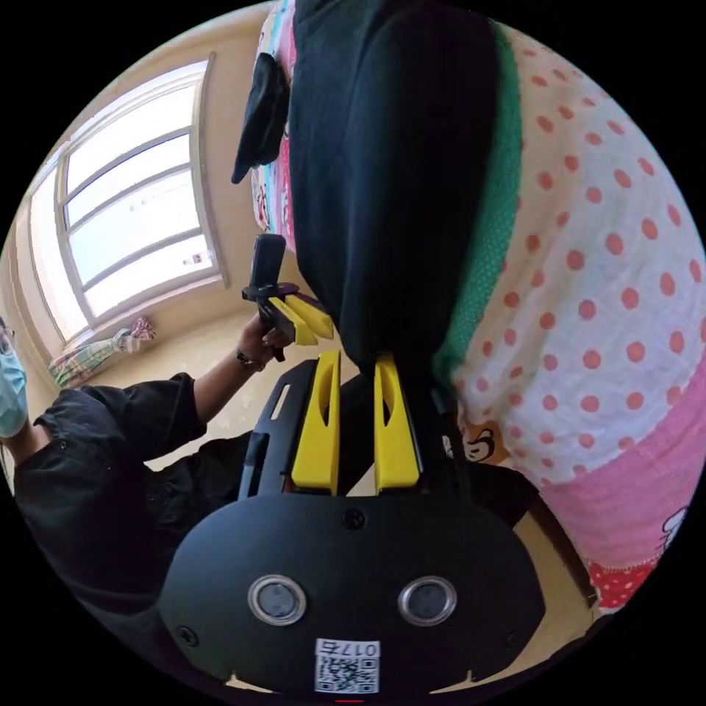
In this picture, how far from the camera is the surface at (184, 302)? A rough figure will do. 1.15 m
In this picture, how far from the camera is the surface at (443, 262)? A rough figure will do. 0.08 m
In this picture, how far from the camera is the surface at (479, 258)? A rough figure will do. 0.08 m
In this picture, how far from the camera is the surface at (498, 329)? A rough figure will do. 0.08 m
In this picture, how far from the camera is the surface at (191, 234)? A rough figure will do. 1.01 m
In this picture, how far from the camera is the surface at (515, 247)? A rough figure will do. 0.06 m
